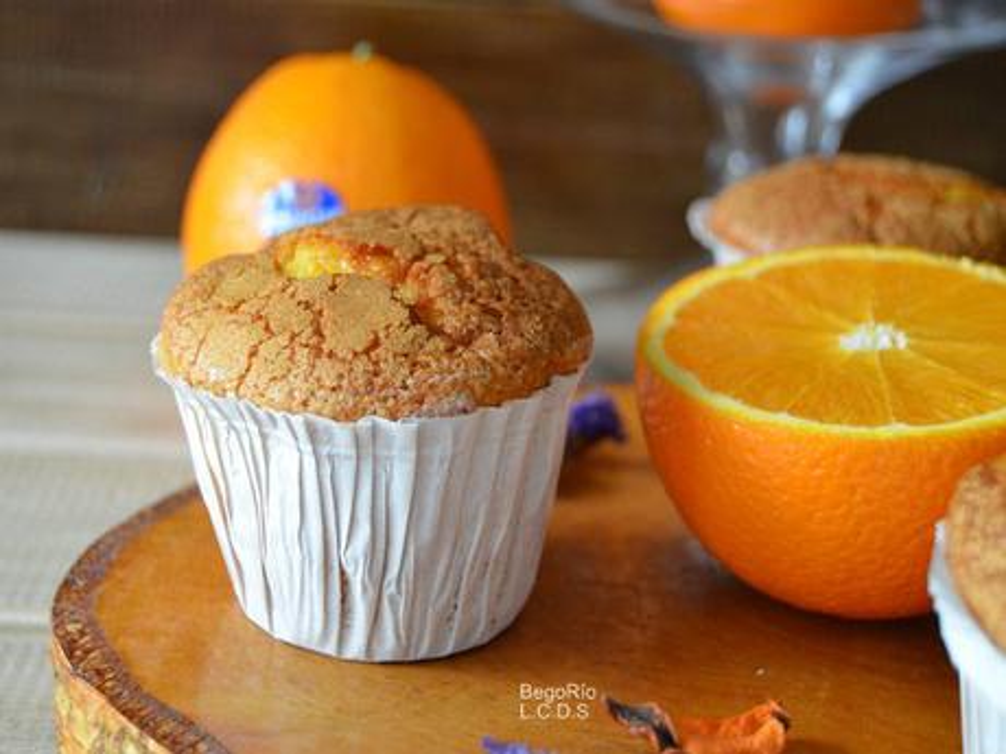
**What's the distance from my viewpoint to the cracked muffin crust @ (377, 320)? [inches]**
16.4 in.

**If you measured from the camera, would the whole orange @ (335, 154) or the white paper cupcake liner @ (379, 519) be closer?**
The white paper cupcake liner.

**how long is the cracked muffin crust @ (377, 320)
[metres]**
It measures roughly 0.069 m.

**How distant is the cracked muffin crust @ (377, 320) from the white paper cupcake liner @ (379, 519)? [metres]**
Somewhere around 0.033 m.

